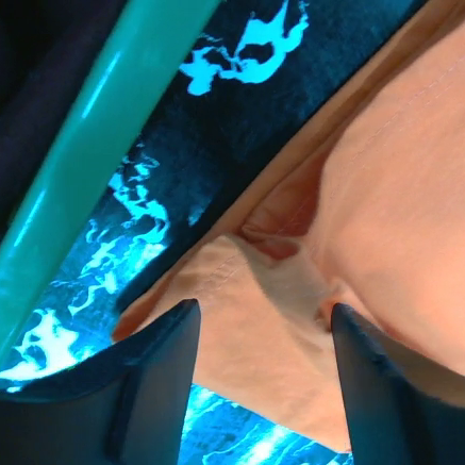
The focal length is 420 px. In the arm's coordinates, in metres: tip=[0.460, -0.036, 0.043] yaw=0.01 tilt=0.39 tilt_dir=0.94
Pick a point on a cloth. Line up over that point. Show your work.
Cloth: pixel (437, 202)
Going straight down, the gripper lands at: (258, 295)
Error right in the image ~ 0.080 m
Error up in the image ~ 0.025 m
Image right, in the arm's axes = (cos(yaw), sin(yaw)) = (cos(0.01), sin(0.01)) = (1.000, 0.010)
Image up, in the arm's axes = (-sin(yaw), cos(yaw)) = (-0.010, 1.000)
Move = error right * image right + error up * image up = 0.080 * (1.000, 0.010) + 0.025 * (-0.010, 1.000) = (0.080, 0.026) m
Target = tip + move = (0.460, -0.036) + (0.080, 0.026) = (0.540, -0.010) m
Length of the move = sqrt(0.080**2 + 0.026**2) = 0.084 m
Lined up already (within 0.02 m)? 0.084 >= 0.02, so no
